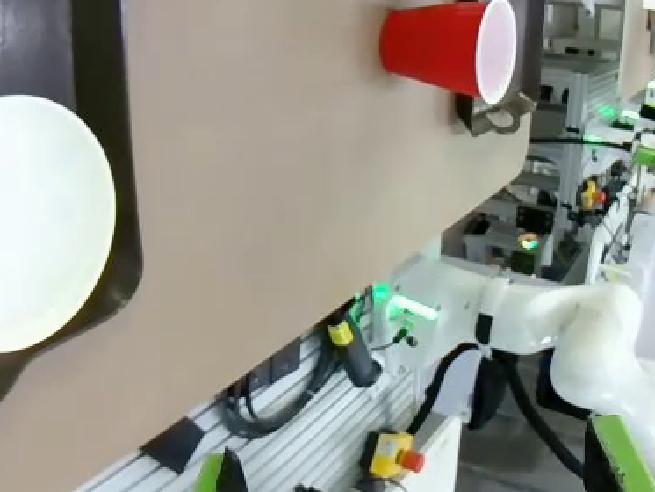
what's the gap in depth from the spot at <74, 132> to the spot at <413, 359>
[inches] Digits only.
48.9
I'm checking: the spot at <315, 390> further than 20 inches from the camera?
yes
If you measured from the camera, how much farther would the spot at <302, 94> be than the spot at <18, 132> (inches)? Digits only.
12.4
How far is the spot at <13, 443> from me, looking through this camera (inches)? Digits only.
14.8
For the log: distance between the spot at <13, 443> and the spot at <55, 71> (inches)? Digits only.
9.4
